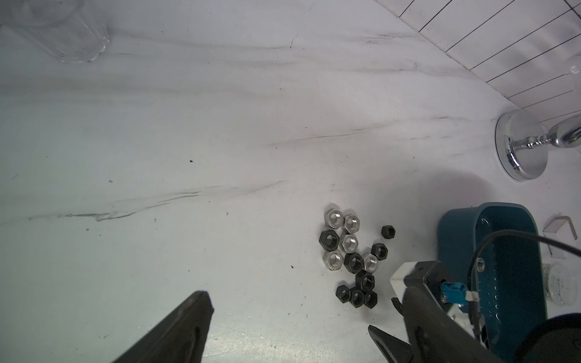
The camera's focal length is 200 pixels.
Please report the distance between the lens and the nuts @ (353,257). roughly 28.0 cm
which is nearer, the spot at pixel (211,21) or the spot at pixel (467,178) the spot at pixel (211,21)
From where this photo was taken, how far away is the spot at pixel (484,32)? roughly 36.6 cm
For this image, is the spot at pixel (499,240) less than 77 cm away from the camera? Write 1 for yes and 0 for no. 1
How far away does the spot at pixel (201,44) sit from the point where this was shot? roughly 25.1 cm
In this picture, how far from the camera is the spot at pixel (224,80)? roughly 25.5 cm
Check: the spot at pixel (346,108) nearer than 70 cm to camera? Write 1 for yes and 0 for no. 1
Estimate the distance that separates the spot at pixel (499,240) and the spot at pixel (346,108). roughly 36.2 cm
